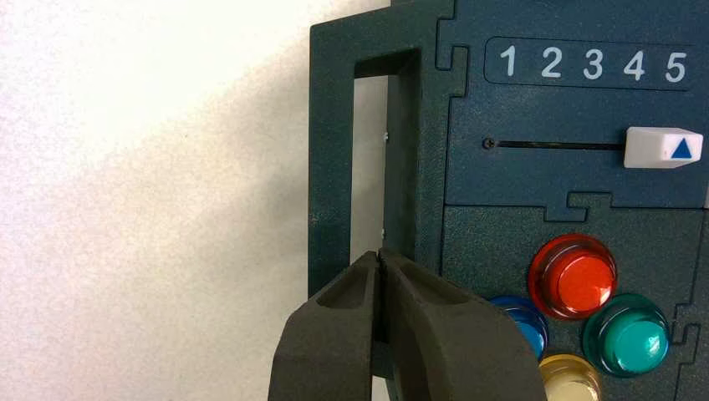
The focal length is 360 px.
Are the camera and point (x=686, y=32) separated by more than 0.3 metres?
no
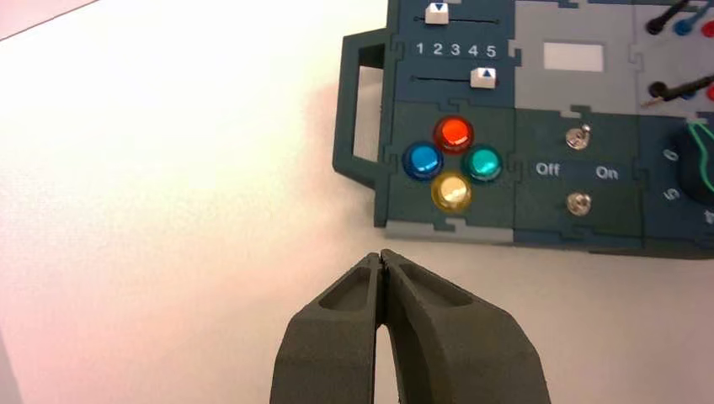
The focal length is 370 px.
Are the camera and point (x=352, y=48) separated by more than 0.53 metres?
no
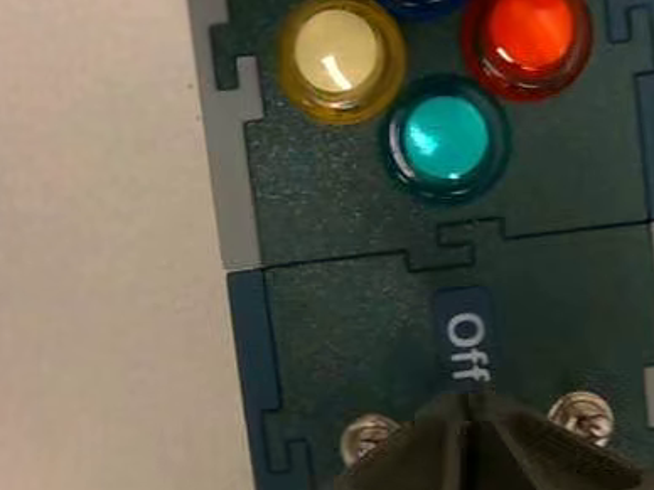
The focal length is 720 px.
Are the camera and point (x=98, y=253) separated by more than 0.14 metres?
yes
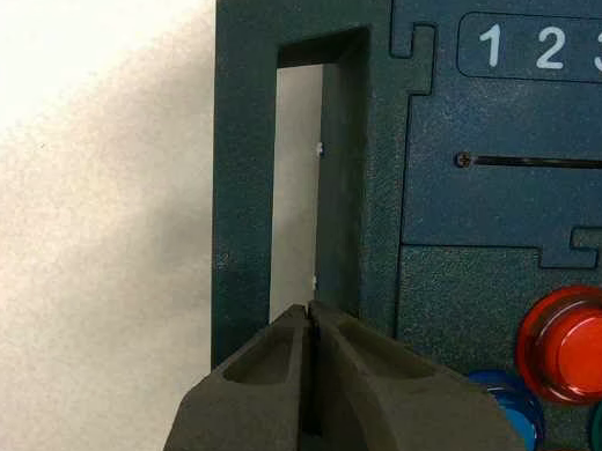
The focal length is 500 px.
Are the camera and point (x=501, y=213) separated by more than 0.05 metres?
yes
